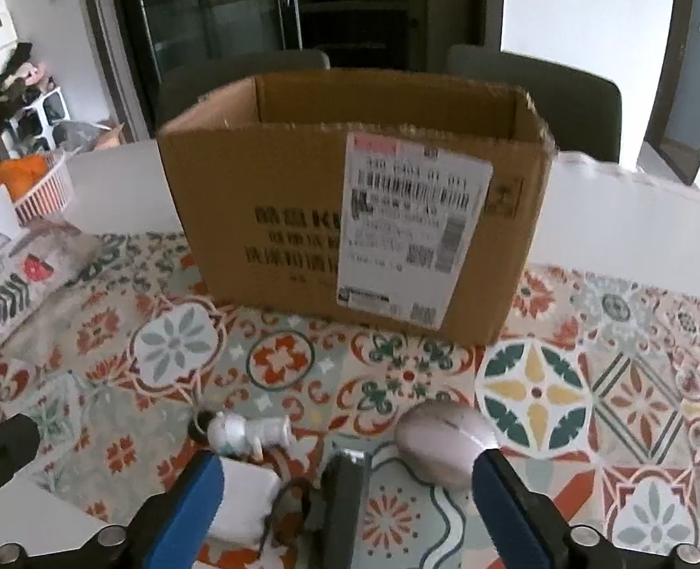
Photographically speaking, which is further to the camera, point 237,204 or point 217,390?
point 217,390

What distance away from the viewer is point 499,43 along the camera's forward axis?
1.086 meters

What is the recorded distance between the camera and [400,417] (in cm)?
22.3

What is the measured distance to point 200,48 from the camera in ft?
4.529

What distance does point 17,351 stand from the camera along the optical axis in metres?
0.303

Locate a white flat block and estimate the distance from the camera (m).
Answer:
[247, 503], 0.178 m

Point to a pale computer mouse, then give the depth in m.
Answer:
(442, 441), 0.200 m

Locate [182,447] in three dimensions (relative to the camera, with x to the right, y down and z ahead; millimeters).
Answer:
(-111, 104, 230)

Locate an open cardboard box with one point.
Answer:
[361, 207]

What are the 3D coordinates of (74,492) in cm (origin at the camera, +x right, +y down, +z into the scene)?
(-19.6, 13.6, 20.2)

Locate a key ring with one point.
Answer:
[244,431]

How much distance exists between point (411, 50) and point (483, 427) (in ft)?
5.163

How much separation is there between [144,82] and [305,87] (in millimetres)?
1652

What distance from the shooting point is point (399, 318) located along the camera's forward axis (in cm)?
27.4

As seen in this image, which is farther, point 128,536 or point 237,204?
point 237,204

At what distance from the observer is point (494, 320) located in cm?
25.1

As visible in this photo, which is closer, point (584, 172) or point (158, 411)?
point (158, 411)

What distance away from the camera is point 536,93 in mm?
642

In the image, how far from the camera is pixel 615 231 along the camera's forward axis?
0.385m

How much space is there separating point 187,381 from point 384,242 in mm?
170

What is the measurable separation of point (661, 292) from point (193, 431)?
437 mm
